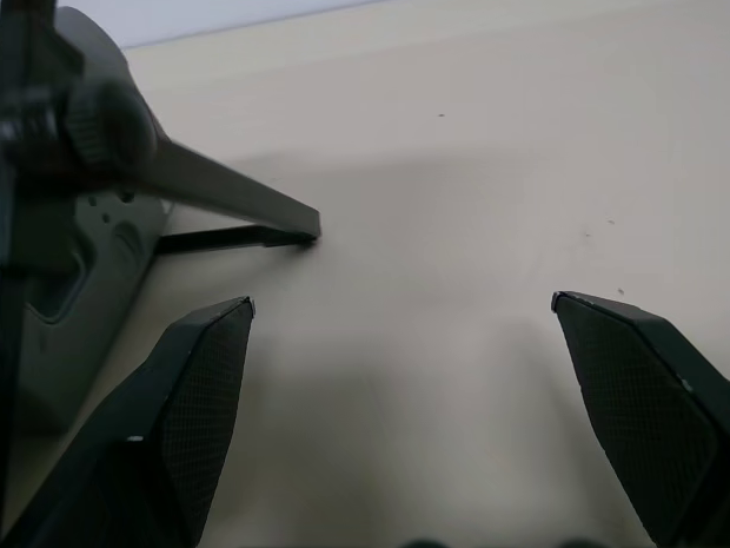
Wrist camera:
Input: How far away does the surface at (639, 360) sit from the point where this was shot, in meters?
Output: That's 0.073 m.
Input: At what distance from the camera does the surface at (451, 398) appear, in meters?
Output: It's roughly 0.110 m from the lens.
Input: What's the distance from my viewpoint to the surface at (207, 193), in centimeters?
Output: Depth: 9.9 cm.
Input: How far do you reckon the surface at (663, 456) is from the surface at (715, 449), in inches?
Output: About 0.3 in.
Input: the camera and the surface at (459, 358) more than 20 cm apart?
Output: No
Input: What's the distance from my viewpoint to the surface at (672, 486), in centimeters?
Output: 6.6 cm, roughly.
